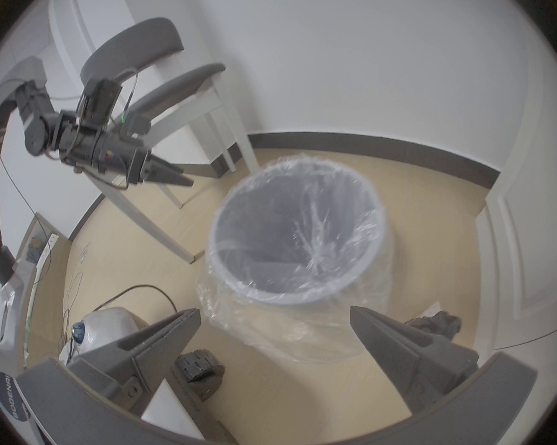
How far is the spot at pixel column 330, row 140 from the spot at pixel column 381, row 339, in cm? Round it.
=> 74 centimeters.
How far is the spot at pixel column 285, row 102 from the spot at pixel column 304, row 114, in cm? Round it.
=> 10 centimeters.
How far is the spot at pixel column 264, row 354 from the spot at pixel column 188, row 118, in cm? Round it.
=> 54 centimeters.
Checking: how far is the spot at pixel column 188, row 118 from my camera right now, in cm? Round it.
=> 28 centimeters.
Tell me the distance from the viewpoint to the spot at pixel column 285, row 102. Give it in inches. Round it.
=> 24 inches.
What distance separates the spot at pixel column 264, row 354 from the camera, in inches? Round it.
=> 12 inches.
